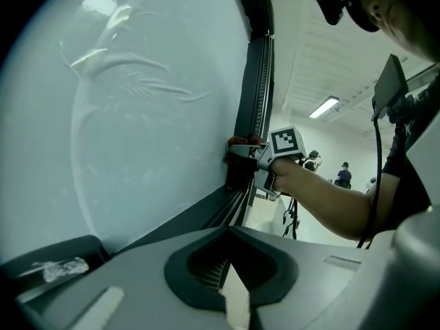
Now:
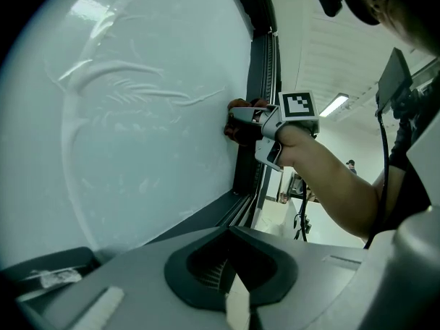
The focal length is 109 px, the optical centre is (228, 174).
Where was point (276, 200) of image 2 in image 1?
[265, 197]
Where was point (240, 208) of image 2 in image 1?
[233, 203]
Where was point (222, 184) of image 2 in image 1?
[217, 179]
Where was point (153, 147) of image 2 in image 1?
[158, 140]
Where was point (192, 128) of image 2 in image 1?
[193, 123]
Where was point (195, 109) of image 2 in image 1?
[195, 106]
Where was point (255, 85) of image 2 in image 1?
[250, 85]
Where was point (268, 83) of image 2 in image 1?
[262, 84]
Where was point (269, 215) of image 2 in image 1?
[259, 212]
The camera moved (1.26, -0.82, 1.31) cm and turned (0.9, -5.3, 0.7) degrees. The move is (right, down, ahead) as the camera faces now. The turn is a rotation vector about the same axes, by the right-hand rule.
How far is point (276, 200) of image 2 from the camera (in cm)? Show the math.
In image 1: (265, 197)
Lens distortion: small
With the camera's turn undone = (265, 197) rotated by (-0.9, 5.3, -0.7) degrees = (277, 199)
Shift in x = 277 - 276 = 1 px, too small to triangulate
Estimated depth ~ 318.6 cm
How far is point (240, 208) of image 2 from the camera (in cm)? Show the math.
In image 1: (233, 203)
Lens distortion: small
With the camera's turn undone = (233, 203) rotated by (-0.9, 5.3, -0.7) degrees = (244, 205)
Shift in x = 244 - 240 = 4 px, too small to triangulate
Estimated depth ~ 29.1 cm
